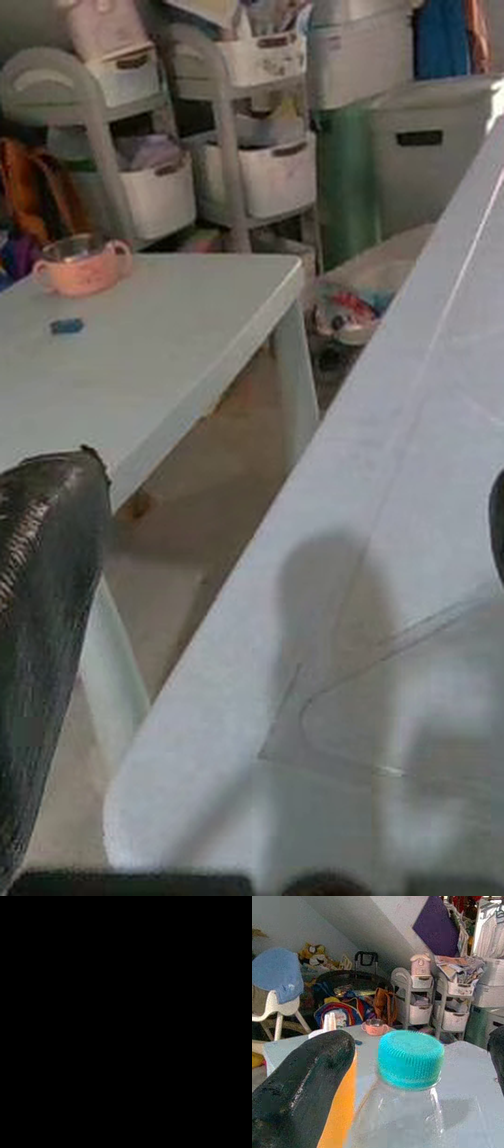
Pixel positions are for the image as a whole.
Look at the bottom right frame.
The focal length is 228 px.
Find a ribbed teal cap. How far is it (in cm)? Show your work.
Pixel: (410, 1059)
Edges: (378, 1057), (442, 1064)
Apparent span = √((442 − 378)² + (1064 − 1057)²) = 64 px
Physical span ≈ 2.7 cm
Distance = focal length × physical span / apparent span = 228 × 2.7 / 64 = 9.6 cm
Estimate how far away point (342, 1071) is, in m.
0.088
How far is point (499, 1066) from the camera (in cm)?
9.2
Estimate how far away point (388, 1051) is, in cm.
9.1
